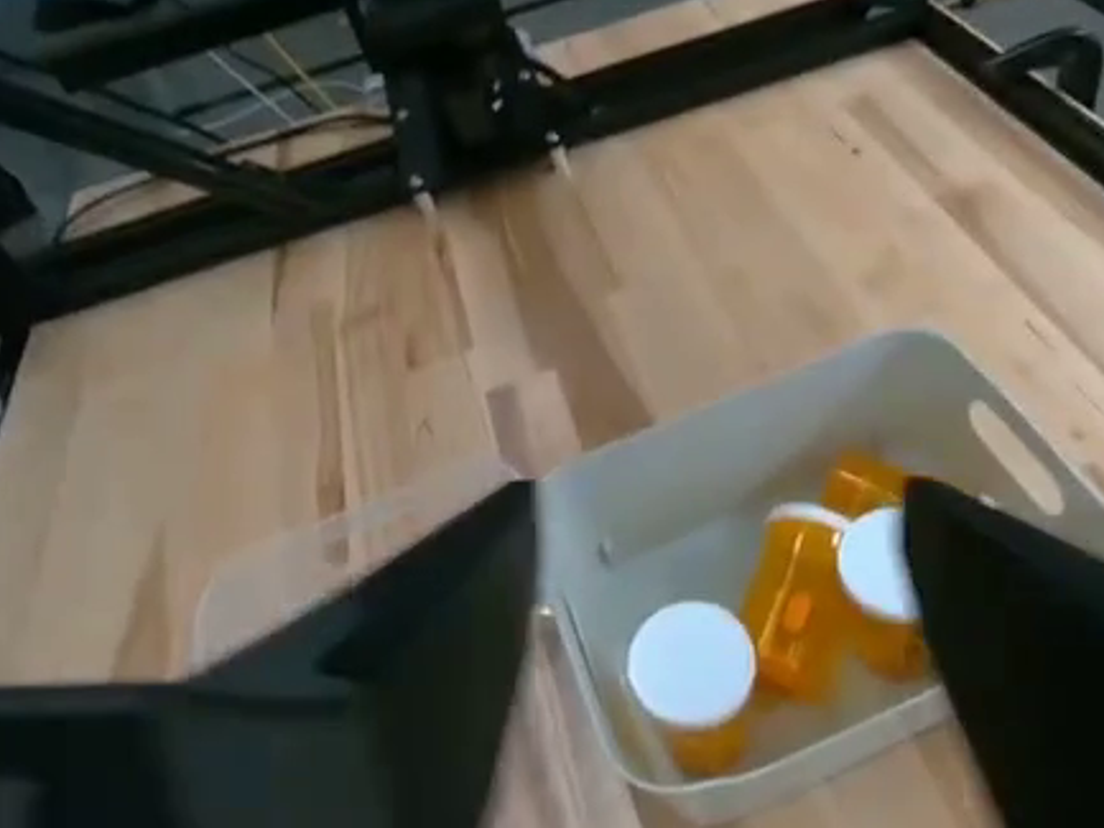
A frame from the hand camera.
gripper aperture needed for the white cap at (692,653), in meters? Answer in JSON. Answer: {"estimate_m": 0.043}
Let me know the depth of the white cap at (692,653). Report lengths in meters. Answer in JSON. Answer: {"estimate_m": 0.287}
